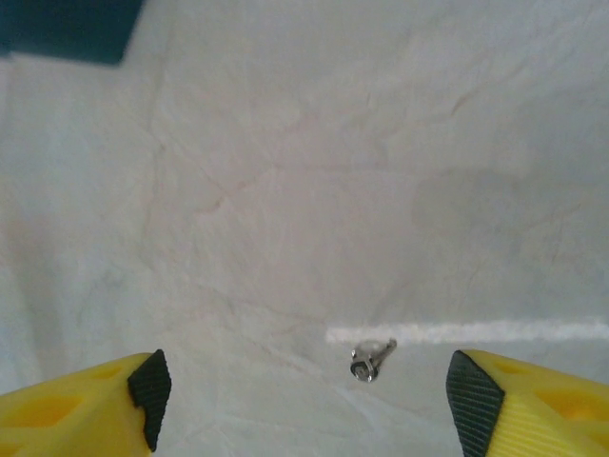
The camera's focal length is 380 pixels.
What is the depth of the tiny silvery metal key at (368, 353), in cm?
17.7
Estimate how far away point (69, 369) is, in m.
0.399
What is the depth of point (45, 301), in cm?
39.1
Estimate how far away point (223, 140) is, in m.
0.204
